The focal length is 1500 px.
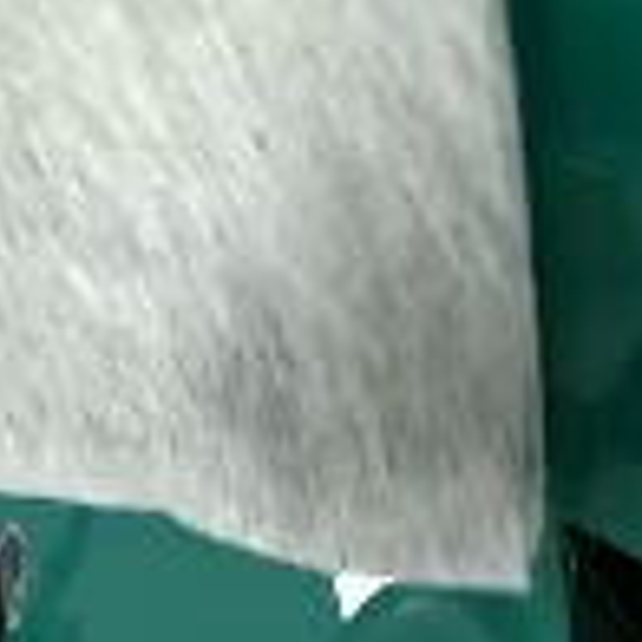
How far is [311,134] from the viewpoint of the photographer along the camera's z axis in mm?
160

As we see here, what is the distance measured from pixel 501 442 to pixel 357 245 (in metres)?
0.029

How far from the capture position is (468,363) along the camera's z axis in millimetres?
171

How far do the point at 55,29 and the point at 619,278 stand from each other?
66 millimetres

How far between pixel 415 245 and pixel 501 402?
0.86 inches

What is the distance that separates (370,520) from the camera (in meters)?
0.185

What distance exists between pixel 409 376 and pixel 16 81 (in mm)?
56

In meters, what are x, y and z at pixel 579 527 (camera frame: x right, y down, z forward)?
(0.029, 0.023, 0.169)

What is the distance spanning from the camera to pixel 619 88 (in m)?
0.151

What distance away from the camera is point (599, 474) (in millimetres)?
175

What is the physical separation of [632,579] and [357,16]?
6.2cm

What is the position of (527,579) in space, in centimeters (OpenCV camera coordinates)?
(2.5, 3.2, 18.6)

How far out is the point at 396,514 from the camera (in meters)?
0.184

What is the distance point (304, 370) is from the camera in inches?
6.94

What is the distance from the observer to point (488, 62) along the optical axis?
0.151 metres

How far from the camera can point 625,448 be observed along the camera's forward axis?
0.568ft

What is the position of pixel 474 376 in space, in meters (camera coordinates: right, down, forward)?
(0.017, 0.006, 0.172)
